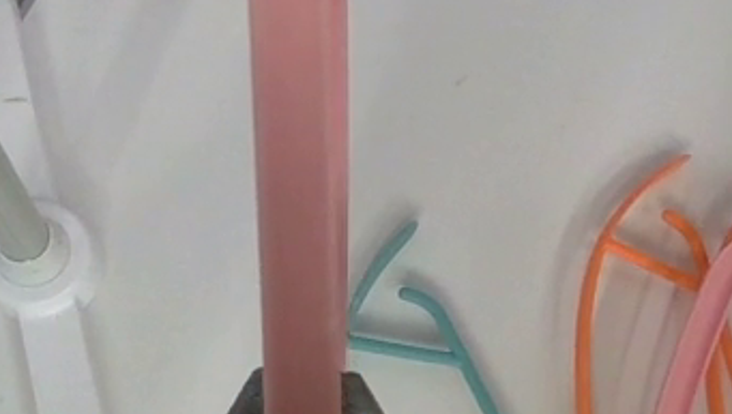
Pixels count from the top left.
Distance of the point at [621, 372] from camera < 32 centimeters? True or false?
False.
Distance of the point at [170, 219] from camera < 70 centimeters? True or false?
True.
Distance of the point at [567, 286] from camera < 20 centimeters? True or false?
False.
